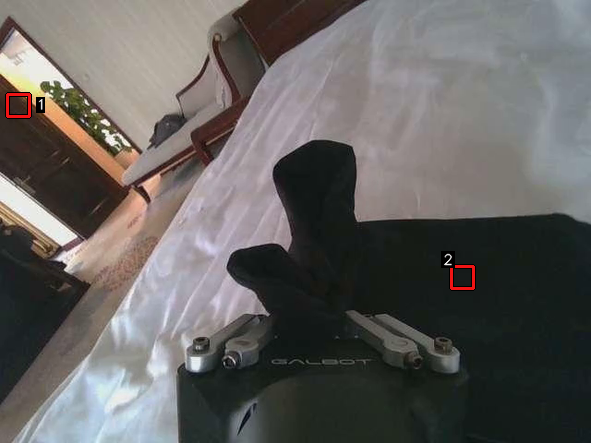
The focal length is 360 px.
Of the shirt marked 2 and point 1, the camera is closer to the shirt marked 2.
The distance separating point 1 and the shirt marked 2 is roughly five hundred ten centimetres.
